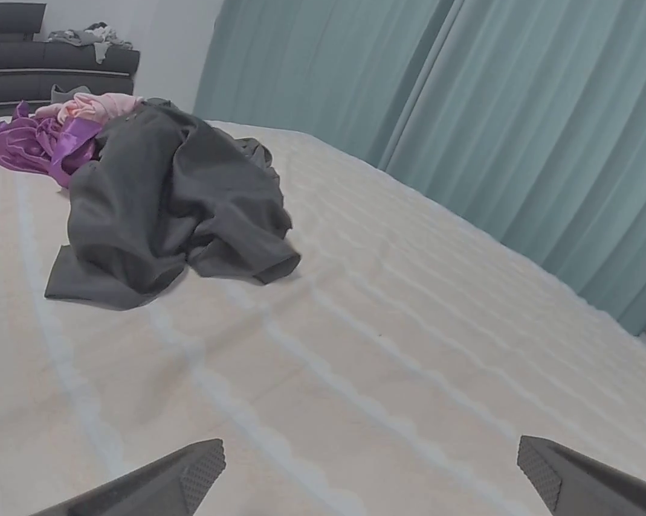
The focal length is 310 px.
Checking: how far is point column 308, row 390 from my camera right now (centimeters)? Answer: 21.7 cm
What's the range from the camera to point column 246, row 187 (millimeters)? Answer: 338 mm
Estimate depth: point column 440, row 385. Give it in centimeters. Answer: 26.2 cm
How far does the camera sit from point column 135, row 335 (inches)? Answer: 8.2 in
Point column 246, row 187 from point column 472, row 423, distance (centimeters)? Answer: 32.3 cm
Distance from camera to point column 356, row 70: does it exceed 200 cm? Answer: nope
